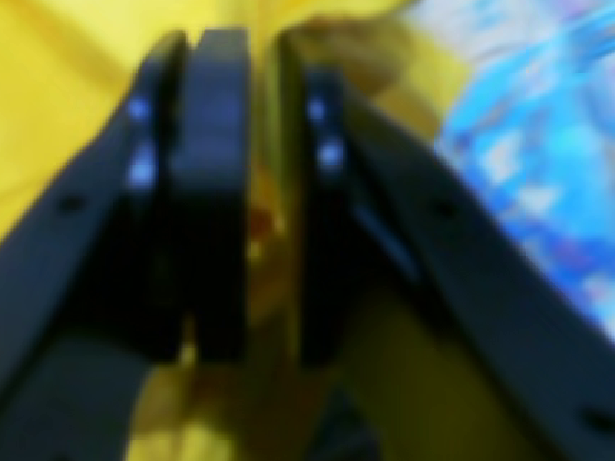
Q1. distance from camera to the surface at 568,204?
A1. The depth at the surface at 568,204 is 25.2 cm.

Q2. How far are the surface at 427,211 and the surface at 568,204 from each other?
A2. The Euclidean distance from the surface at 427,211 to the surface at 568,204 measures 18.2 cm.

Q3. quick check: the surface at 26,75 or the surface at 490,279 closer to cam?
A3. Checking the surface at 26,75 against the surface at 490,279, the one with less depth is the surface at 490,279.

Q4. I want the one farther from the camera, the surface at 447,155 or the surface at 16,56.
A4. Comparing how far the surface at 447,155 and the surface at 16,56 are from the camera, the farther is the surface at 447,155.

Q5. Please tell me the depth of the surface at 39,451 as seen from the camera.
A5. The camera sees the surface at 39,451 at a depth of 6.8 cm.

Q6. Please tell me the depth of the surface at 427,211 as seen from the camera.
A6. From the lens, the surface at 427,211 is about 8.4 cm away.

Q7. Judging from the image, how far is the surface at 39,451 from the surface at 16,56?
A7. Measured point to point, the surface at 39,451 and the surface at 16,56 are 14.7 cm apart.

